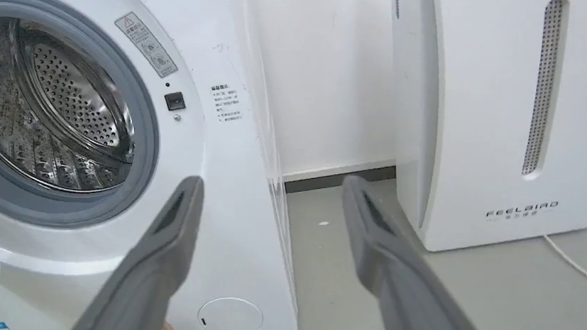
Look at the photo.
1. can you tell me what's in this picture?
an open gripper is in front of a white front-loading washer, with another white appliance standing on a grey floor by a white wall.
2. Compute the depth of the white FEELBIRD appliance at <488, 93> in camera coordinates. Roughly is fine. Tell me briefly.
24 inches, roughly.
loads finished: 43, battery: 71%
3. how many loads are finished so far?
43 loads are finished so far.
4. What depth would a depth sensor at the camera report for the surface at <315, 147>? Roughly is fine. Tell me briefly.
Looks like 40 inches.
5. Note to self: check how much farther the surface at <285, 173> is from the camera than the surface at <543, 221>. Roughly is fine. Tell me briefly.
Something like 12 inches.
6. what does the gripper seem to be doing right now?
moving around near a washing machine
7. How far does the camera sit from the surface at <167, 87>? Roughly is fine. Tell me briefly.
Close to 17 inches.
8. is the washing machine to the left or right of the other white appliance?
to the left of it
